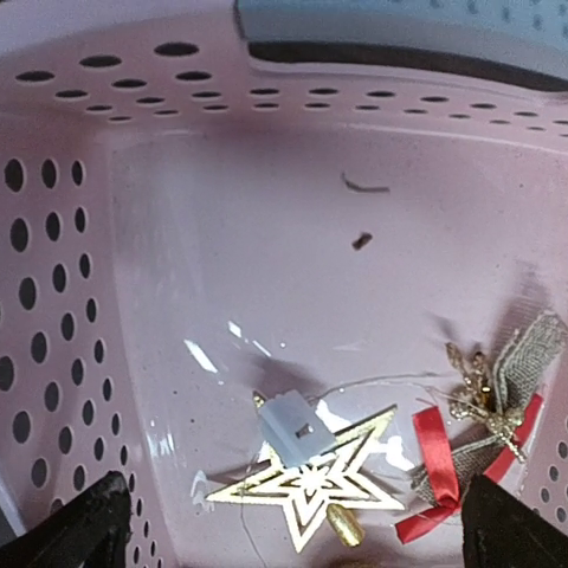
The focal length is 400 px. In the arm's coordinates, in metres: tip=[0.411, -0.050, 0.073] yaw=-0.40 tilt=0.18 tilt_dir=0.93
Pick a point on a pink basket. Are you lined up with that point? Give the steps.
Pink basket: pixel (139, 219)
Going straight down, the gripper lands at: (292, 409)
Offset right in the picture ≈ -0.054 m
Offset up in the picture ≈ 0.068 m
Picture right, in the arm's axes = (cos(yaw), sin(yaw)) = (cos(-0.40), sin(-0.40)) = (0.921, -0.389)
Picture up, in the arm's axes = (-sin(yaw), cos(yaw)) = (0.389, 0.921)
Move = offset right × picture right + offset up × picture up = -0.054 × (0.921, -0.389) + 0.068 × (0.389, 0.921) = (-0.023, 0.084) m
Target = tip + move = (0.411, -0.050) + (-0.023, 0.084) = (0.388, 0.034) m
Distance to move = √((-0.023)² + 0.084²) = 0.087 m
Lined up (within 0.02 m)? 0.087 ≥ 0.02, so no
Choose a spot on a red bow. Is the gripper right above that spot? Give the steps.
Red bow: pixel (428, 423)
Going straight down, the gripper lands at: (292, 409)
Offset right in the picture ≈ 0.059 m
Offset up in the picture ≈ -0.019 m
Picture right, in the arm's axes = (cos(yaw), sin(yaw)) = (cos(-0.40), sin(-0.40)) = (0.921, -0.389)
Picture up, in the arm's axes = (-sin(yaw), cos(yaw)) = (0.389, 0.921)
Move = offset right × picture right + offset up × picture up = 0.059 × (0.921, -0.389) + (-0.019) × (0.389, 0.921) = (0.047, -0.040) m
Target = tip + move = (0.411, -0.050) + (0.047, -0.040) = (0.458, -0.090) m
Distance to move = √(0.047² + (-0.040)²) = 0.062 m
Lined up (within 0.02 m)? 0.062 ≥ 0.02, so no
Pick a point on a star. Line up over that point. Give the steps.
Star: pixel (304, 490)
Going straight down, the gripper lands at: (292, 409)
Offset right in the picture ≈ 0.006 m
Offset up in the picture ≈ -0.052 m
Picture right, in the arm's axes = (cos(yaw), sin(yaw)) = (cos(-0.40), sin(-0.40)) = (0.921, -0.389)
Picture up, in the arm's axes = (-sin(yaw), cos(yaw)) = (0.389, 0.921)
Move = offset right × picture right + offset up × picture up = 0.006 × (0.921, -0.389) + (-0.052) × (0.389, 0.921) = (-0.015, -0.050) m
Target = tip + move = (0.411, -0.050) + (-0.015, -0.050) = (0.396, -0.100) m
Distance to move = √((-0.015)² + (-0.050)²) = 0.052 m
Lined up before moving (within 0.02 m)? 0.052 ≥ 0.02, so no
